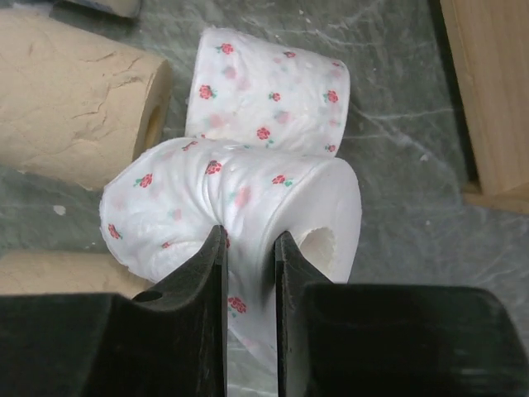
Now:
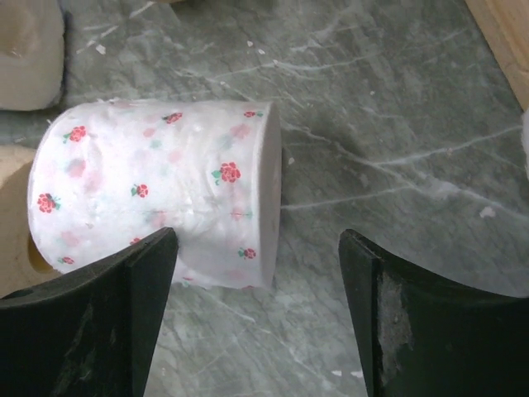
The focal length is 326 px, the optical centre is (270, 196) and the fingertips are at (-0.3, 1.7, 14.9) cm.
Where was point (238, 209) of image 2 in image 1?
[334, 120]
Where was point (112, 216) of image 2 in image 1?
[252, 110]
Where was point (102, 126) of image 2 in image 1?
[243, 47]
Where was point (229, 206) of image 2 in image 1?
[330, 116]
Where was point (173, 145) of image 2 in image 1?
[296, 72]
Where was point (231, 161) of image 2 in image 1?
[333, 90]
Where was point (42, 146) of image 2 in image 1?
[200, 51]
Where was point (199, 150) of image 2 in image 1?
[313, 79]
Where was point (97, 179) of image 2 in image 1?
[246, 83]
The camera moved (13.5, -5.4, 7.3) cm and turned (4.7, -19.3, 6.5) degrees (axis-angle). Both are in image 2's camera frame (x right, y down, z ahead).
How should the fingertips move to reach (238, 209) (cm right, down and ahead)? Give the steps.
Match in image 1: (334, 120)
Lens distortion: small
Without the rotation = (334, 120) rotated by (-4.7, 19.3, -6.5) degrees = (449, 126)
Disparity in x = 449 - 238 = 211 px
Pixels from centre = 449 - 270 = 179 px
Depth = (focal length × move right - pixels from centre × move ahead) / disparity = (326 × 13.5 - 179 × 7.3) / 211 = (4401 - 1306.7) / 211 = 3094.3 / 211 = 14.7 cm
Right of the camera = (x - centre x) × depth / focal length = (238 - 270) × 14.7 / 326 = -1.4 cm
Down from the camera = (y - centre y) × depth / focal length = (209 - 196) × 14.7 / 326 = 0.6 cm
From the fingertips = (right, down, depth) - fingertips = (-1.4, 0.6, 14.7) - (-0.3, 1.7, 14.9) = (-1.1, -1.1, -0.2) cm
Would closing now pinch that exact spot? maybe
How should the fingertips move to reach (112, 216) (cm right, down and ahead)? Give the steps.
Match in image 1: (252, 110)
Lens distortion: small
Without the rotation = (252, 110) rotated by (-4.7, 19.3, -6.5) degrees = (355, 132)
Disparity in x = 355 - 112 = 243 px
Pixels from centre = 355 - 270 = 85 px
Depth = (focal length × move right - pixels from centre × move ahead) / disparity = (326 × 13.5 - 85 × 7.3) / 243 = (4401 - 620.5) / 243 = 3780.5 / 243 = 15.6 cm
Right of the camera = (x - centre x) × depth / focal length = (112 - 270) × 15.6 / 326 = -7.6 cm
Down from the camera = (y - centre y) × depth / focal length = (216 - 196) × 15.6 / 326 = 1.0 cm
From the fingertips = (right, down, depth) - fingertips = (-7.6, 1.0, 15.6) - (-0.3, 1.7, 14.9) = (-7.3, -0.7, 0.7) cm
Would closing now pinch that exact spot? no
